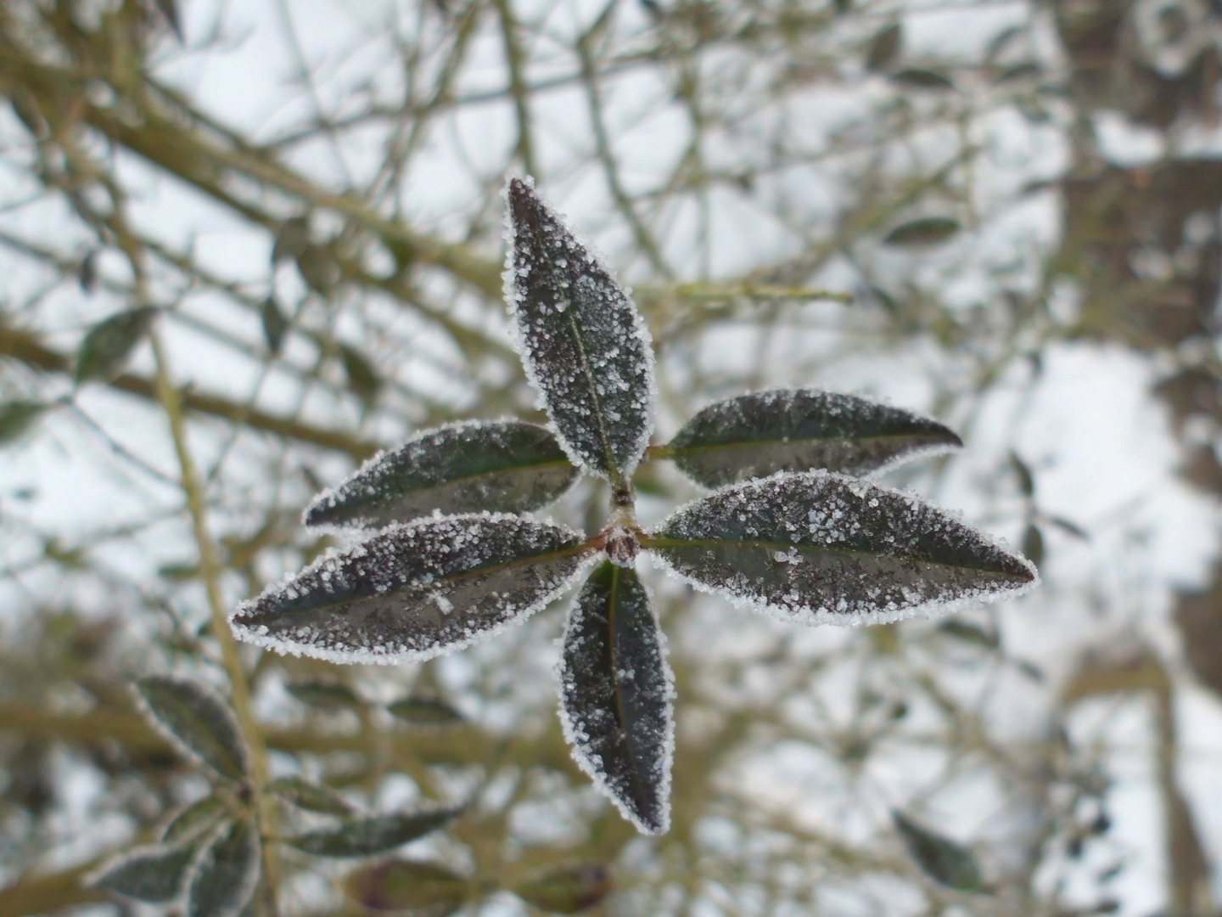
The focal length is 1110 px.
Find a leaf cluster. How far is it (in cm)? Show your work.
Location: (708, 539)
Edge pixels: (231, 619), (1019, 558)
Size in pixels = sqrt((1019 - 231)^2 + (619 - 558)^2) = 790 px
True size ≈ 9.1 cm
Depth = focal length * true size / size in pixels = 1110 * 9.1 / 790 = 12.8 cm
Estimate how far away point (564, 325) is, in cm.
12.8
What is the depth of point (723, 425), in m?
0.143
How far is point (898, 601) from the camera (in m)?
0.118
